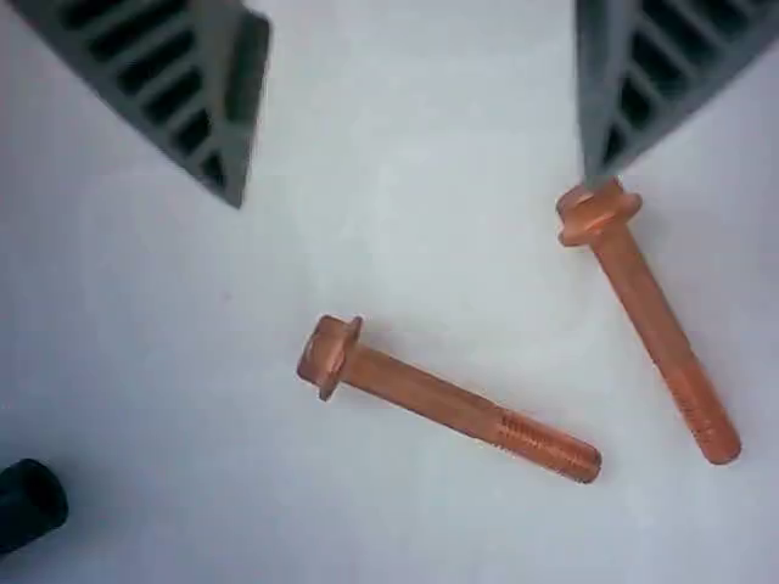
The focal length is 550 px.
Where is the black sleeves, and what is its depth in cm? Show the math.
Position in the image: (24, 504)
Opposite edges: (34, 460), (34, 540)
Apparent span = 540 - 460 = 80 px
Physical span ≈ 3.4 cm
Distance = focal length · physical span / apparent span = 550 · 3.4 / 80 = 23.4 cm
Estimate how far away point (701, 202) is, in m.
0.28
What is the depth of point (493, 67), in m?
0.29
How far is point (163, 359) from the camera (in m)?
0.27
